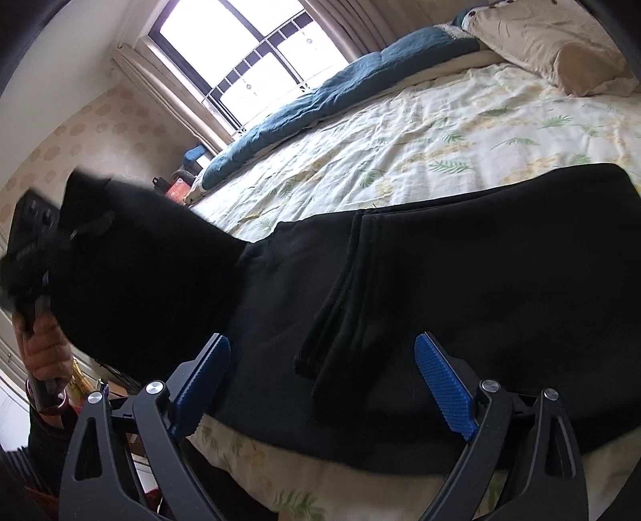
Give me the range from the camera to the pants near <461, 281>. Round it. roughly 12cm
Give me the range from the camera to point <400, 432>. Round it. roughly 10cm
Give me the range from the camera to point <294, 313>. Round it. roughly 19cm
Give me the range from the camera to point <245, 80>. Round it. roughly 145cm
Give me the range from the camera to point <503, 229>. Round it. roughly 12cm
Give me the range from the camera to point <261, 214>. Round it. roughly 45cm
